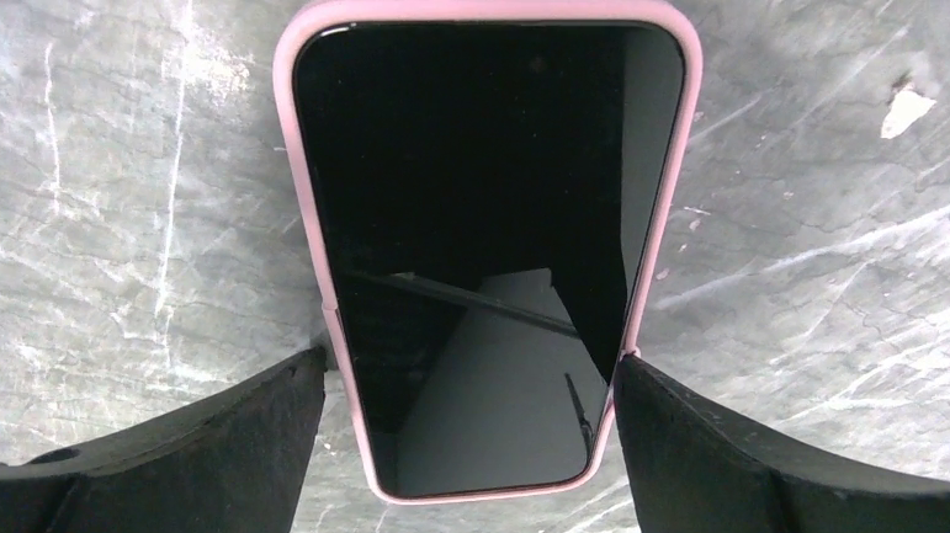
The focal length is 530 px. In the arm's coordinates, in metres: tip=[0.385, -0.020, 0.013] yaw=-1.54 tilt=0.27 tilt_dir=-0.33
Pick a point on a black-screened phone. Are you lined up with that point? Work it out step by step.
Black-screened phone: pixel (487, 185)
Where the gripper would land: (468, 361)
Error right in the image ≈ 0.006 m
Error up in the image ≈ 0.056 m
Image right, in the arm's axes = (cos(yaw), sin(yaw)) = (cos(-1.54), sin(-1.54)) = (0.031, -1.000)
Image up, in the arm's axes = (-sin(yaw), cos(yaw)) = (1.000, 0.031)
Move = error right × image right + error up × image up = 0.006 × (0.031, -1.000) + 0.056 × (1.000, 0.031) = (0.056, -0.004) m
Goal = tip + move = (0.385, -0.020) + (0.056, -0.004) = (0.441, -0.024) m
Length of the move = √(0.056² + (-0.004)²) = 0.056 m
Lined up (within 0.02 m)? 0.056 ≥ 0.02, so no
